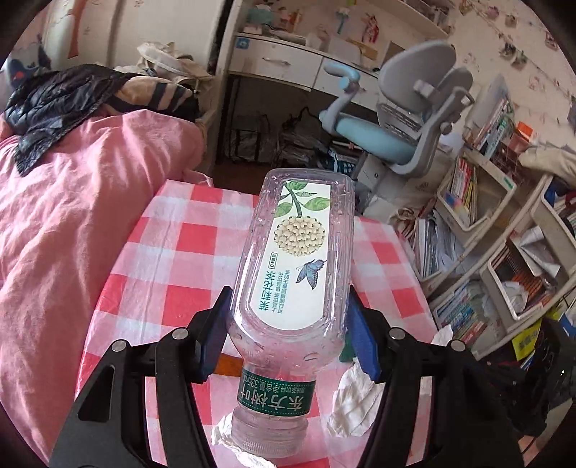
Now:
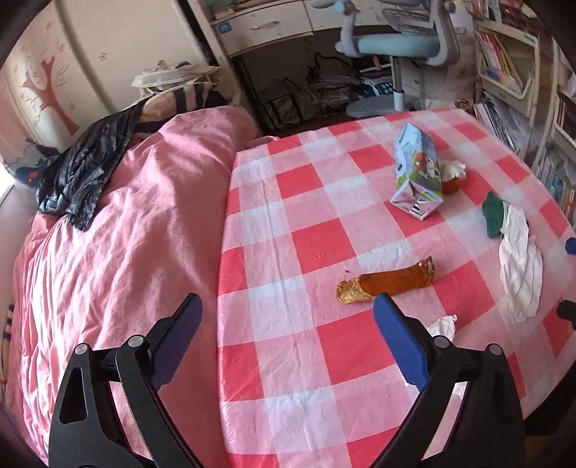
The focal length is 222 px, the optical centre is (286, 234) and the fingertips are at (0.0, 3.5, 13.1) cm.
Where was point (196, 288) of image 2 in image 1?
[81, 295]
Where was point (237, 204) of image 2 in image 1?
[139, 234]
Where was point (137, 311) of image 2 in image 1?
[32, 291]
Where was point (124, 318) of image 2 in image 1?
[21, 290]
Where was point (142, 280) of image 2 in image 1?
[44, 265]
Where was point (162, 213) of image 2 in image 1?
[79, 210]
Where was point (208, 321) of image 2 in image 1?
[82, 327]
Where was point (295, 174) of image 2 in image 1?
[198, 231]
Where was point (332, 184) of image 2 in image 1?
[222, 257]
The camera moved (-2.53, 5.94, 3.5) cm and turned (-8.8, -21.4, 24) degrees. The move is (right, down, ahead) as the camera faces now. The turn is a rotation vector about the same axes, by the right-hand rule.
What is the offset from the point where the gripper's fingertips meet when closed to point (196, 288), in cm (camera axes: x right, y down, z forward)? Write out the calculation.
Match in image 1: (81, 295)
Lens distortion: too large to triangulate
Depth by eye ≈ 22.5 cm
Right of the camera ≈ -9.9 cm
Down from the camera ≈ 6.0 cm
Offset = (right, down, depth) − fingertips = (-9.9, 6.0, 22.5) − (0.0, 3.5, 13.1) = (-9.9, 2.5, 9.4) cm
If I closed now, would that point be between the fingertips? no
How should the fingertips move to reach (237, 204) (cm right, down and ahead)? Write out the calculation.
Match in image 1: (139, 234)
Lens distortion: too large to triangulate
Depth by eye ≈ 30.1 cm
Right of the camera ≈ -6.9 cm
Down from the camera ≈ -4.1 cm
Offset = (right, down, depth) − fingertips = (-6.9, -4.1, 30.1) − (0.0, 3.5, 13.1) = (-6.9, -7.6, 17.0) cm
If I closed now, would that point be between the fingertips? no
